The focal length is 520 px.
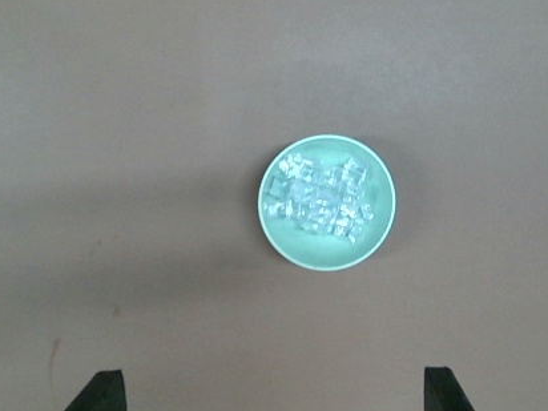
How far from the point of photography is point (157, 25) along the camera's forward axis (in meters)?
0.53

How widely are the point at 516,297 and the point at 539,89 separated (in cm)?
23.2

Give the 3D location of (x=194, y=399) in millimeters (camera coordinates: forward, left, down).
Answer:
(600, 90, 222)

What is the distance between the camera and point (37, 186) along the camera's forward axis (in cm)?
56.2

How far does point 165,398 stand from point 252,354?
0.11 m

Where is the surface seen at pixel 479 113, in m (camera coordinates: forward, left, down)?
(0.535, -0.220, -0.098)

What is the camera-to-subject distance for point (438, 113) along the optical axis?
1.760ft

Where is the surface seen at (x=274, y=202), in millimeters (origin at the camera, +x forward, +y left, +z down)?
(528, -1, -3)

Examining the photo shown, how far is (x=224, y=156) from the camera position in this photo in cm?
55.1

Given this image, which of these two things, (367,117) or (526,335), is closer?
(367,117)

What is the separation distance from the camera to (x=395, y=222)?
557mm

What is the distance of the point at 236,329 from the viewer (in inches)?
22.98

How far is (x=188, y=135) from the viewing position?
1.799ft

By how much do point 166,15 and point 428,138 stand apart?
302mm

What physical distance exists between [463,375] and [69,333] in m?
0.45

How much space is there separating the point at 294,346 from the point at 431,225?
205 mm

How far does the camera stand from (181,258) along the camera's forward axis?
57.1 centimetres

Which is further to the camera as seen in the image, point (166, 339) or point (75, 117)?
point (166, 339)

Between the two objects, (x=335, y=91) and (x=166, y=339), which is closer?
(x=335, y=91)

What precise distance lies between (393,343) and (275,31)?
0.37 meters

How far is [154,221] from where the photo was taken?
0.56 metres
